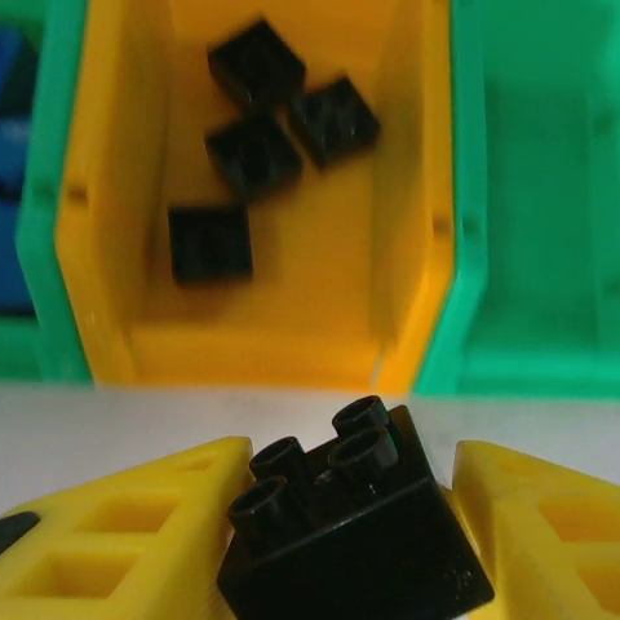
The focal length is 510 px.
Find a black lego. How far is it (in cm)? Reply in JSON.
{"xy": [366, 543], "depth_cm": 6.9}
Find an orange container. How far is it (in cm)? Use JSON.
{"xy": [109, 257], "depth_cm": 16.3}
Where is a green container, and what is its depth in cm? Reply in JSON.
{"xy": [44, 154], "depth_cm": 14.9}
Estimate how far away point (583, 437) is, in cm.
25.1
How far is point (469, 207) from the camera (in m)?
0.17
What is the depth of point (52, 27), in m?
0.16
